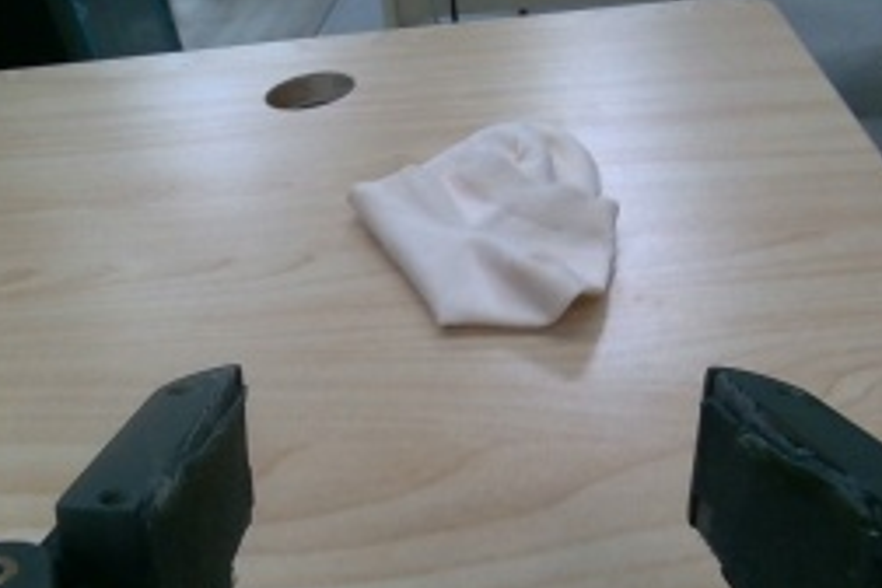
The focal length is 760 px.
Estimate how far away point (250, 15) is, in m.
2.634
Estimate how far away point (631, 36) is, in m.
0.399
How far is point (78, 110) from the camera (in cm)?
43.0
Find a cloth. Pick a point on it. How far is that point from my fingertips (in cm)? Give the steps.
Where the fingertips would meet: pixel (471, 436), depth ≈ 11.2 cm
Cloth: pixel (491, 218), depth ≈ 26.9 cm
Ahead = object depth - fingertip depth = 26.9 - 11.2 = 15.7 cm
Right of the fingertips ≈ 2.0 cm
Down from the fingertips ≈ -6.5 cm
Total distance = √(ahead² + right² + down²) = √(15.7² + 2.0² + (-6.5)²) = 17.1 cm
